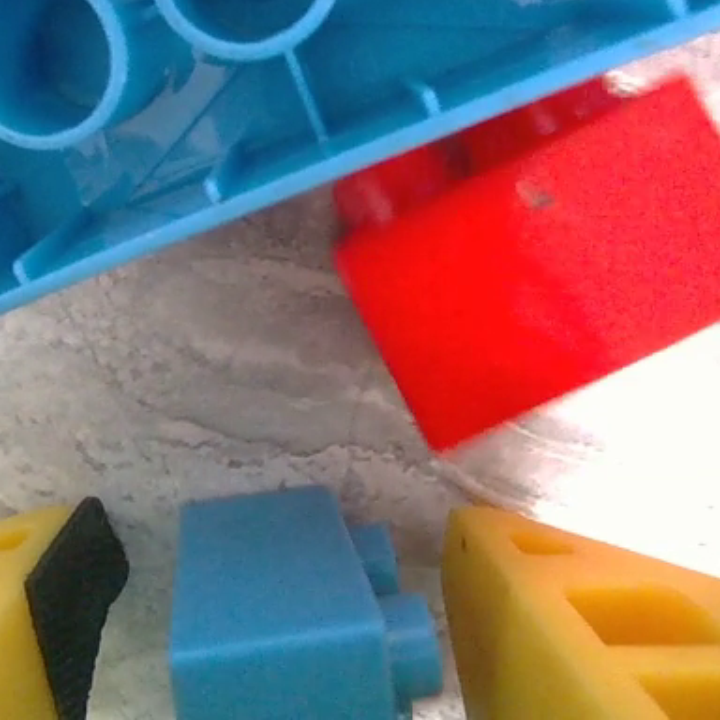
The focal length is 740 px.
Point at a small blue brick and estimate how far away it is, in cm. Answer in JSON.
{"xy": [276, 617], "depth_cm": 6.5}
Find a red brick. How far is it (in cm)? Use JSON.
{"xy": [557, 261], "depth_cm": 6.0}
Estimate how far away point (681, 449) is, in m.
0.095
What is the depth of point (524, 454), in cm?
9.4
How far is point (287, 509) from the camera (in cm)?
8.7
